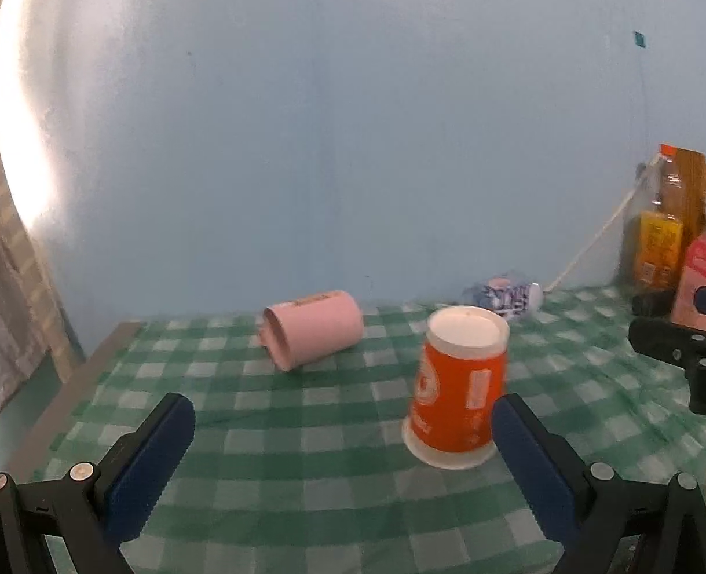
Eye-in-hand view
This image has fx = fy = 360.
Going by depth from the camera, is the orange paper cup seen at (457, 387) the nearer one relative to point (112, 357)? yes
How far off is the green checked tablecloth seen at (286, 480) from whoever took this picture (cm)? about 24.7 centimetres
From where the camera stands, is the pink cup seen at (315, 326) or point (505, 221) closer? the pink cup seen at (315, 326)
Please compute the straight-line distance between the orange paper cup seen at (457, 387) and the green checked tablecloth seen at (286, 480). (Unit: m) about 0.150 metres
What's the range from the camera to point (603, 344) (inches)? about 15.0 inches
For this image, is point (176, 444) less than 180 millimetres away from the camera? yes
